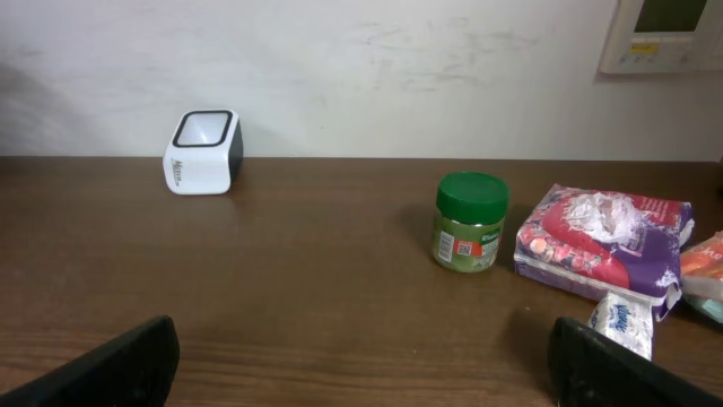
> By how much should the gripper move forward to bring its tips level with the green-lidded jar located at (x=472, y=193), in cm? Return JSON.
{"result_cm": 23.7}
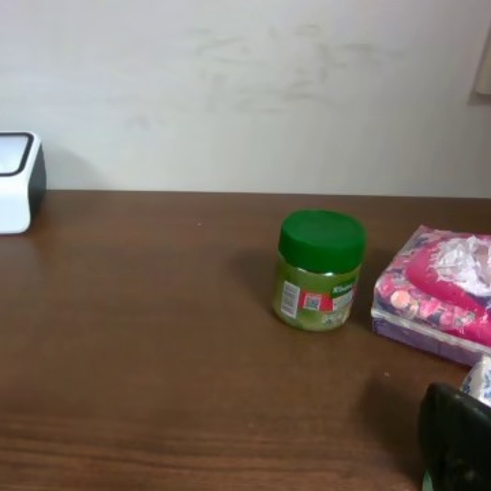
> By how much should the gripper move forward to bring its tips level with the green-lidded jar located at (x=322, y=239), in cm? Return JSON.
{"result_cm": 23.3}
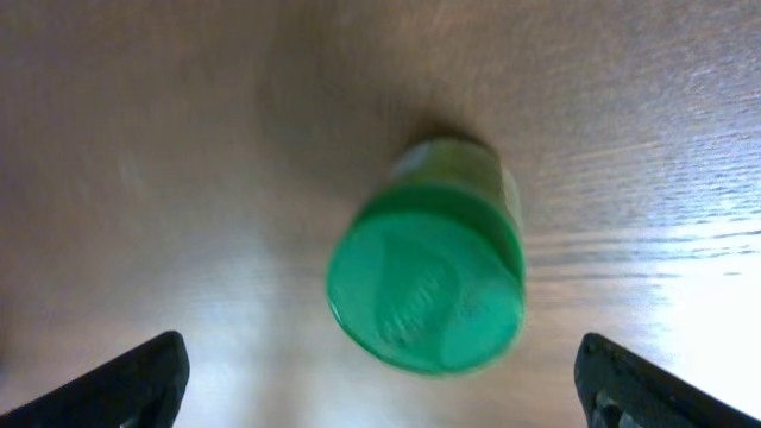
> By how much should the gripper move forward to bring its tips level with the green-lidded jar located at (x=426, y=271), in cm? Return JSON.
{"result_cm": 2.9}
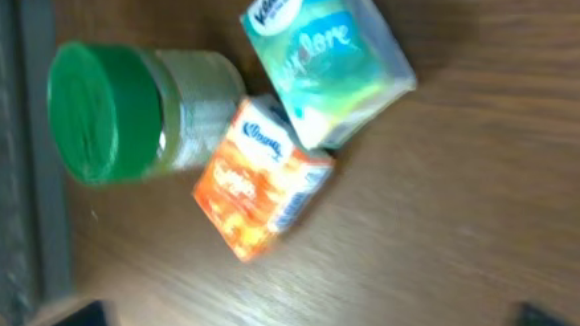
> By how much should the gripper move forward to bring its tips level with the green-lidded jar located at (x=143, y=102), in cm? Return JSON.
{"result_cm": 11.2}
